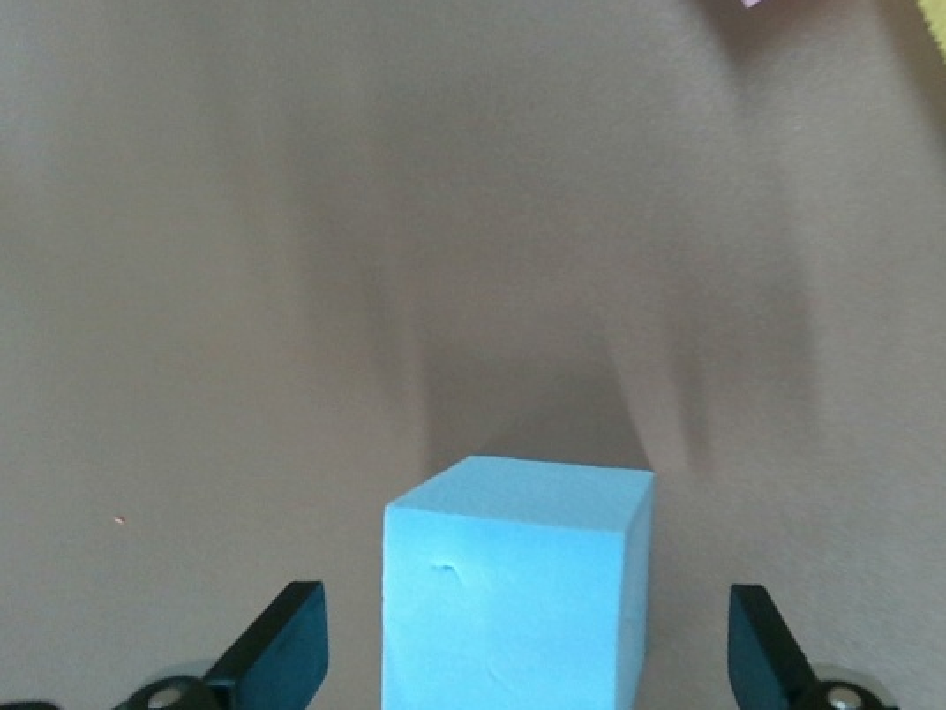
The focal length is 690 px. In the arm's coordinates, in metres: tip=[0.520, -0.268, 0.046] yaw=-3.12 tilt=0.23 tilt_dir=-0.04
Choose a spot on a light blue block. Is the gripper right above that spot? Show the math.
Light blue block: at (512, 626)
Where the gripper would land: (527, 623)
Error right in the picture ≈ -0.002 m
Error up in the picture ≈ 0.001 m
Picture right, in the arm's axes = (cos(yaw), sin(yaw)) = (cos(-3.12), sin(-3.12)) = (-1.000, -0.022)
Picture up, in the arm's axes = (-sin(yaw), cos(yaw)) = (0.022, -1.000)
Move = error right × picture right + error up × picture up = -0.002 × (-1.000, -0.022) + 0.001 × (0.022, -1.000) = (0.002, -0.001) m
Goal = tip + move = (0.520, -0.268) + (0.002, -0.001) = (0.522, -0.269) m
Length of the move = √(0.002² + (-0.001)²) = 0.002 m
Lined up (within 0.02 m)? 0.002 < 0.02, so yes
